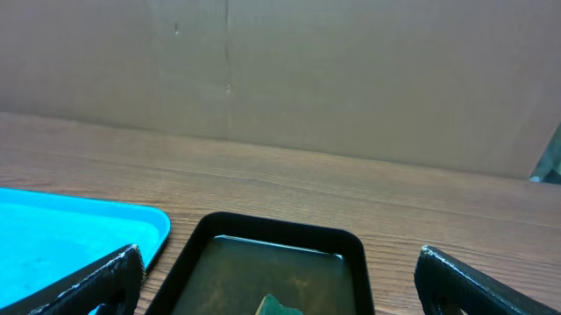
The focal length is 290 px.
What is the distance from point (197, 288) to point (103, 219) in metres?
0.179

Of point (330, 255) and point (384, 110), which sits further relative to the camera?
point (384, 110)

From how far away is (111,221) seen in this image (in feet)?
1.220

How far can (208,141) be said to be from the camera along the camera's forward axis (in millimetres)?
638

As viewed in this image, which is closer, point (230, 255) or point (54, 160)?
point (230, 255)

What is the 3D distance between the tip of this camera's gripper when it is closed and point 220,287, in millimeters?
230

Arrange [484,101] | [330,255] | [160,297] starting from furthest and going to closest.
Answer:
[484,101], [330,255], [160,297]

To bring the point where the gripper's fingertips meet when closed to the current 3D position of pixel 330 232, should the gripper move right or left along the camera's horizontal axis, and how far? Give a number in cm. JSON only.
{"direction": "right", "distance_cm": 6.1}

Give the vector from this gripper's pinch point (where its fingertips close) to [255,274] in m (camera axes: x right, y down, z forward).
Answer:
(-0.024, 0.095, 0.217)

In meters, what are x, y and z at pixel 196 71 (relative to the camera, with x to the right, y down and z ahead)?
(-0.168, -0.177, 0.588)

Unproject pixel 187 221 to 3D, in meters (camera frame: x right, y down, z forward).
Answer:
(-0.124, 0.090, 0.388)

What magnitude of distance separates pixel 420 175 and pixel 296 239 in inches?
14.17

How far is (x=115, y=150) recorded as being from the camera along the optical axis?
0.561 m

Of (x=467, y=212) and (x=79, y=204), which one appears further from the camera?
(x=467, y=212)

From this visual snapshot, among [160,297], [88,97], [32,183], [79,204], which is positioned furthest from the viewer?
[88,97]

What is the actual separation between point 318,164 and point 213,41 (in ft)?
1.055

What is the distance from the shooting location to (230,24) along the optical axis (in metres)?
0.538

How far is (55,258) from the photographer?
1.014ft

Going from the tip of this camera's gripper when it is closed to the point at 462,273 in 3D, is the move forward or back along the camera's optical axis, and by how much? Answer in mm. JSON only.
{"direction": "back", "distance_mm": 23}

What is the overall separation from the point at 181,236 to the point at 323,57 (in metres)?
0.404

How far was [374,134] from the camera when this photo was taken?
0.604 metres

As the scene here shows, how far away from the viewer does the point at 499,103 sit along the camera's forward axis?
1.784ft

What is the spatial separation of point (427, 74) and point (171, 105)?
531 mm

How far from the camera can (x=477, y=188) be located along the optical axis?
0.548 meters

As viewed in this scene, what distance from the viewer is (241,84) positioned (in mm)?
590

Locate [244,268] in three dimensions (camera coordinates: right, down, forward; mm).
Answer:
(-38, 125, 317)

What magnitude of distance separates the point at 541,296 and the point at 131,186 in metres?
0.559
